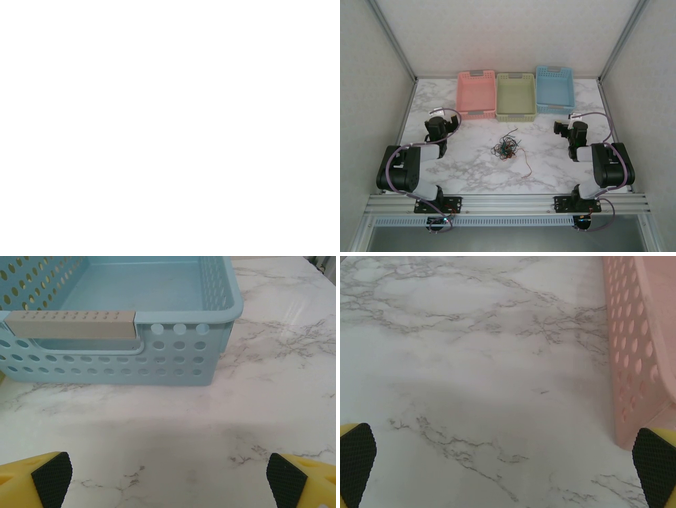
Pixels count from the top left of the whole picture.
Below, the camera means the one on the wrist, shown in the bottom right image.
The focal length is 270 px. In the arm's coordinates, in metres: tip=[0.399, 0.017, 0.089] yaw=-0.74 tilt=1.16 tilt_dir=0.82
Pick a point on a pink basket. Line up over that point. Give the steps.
Pink basket: at (631, 331)
Where the gripper would land: (502, 487)
Error right in the image ≈ 0.076 m
Error up in the image ≈ 0.074 m
Image right, in the arm's axes = (cos(yaw), sin(yaw)) = (cos(-0.74), sin(-0.74)) = (0.738, -0.674)
Image up, in the arm's axes = (-sin(yaw), cos(yaw)) = (0.674, 0.738)
Move = error right × image right + error up × image up = 0.076 × (0.738, -0.674) + 0.074 × (0.674, 0.738) = (0.106, 0.003) m
New position = tip + move = (0.399, 0.017) + (0.106, 0.003) = (0.505, 0.020) m
Length of the move = √(0.106² + 0.003²) = 0.106 m
Lined up before the move (within 0.02 m)? 0.106 ≥ 0.02, so no
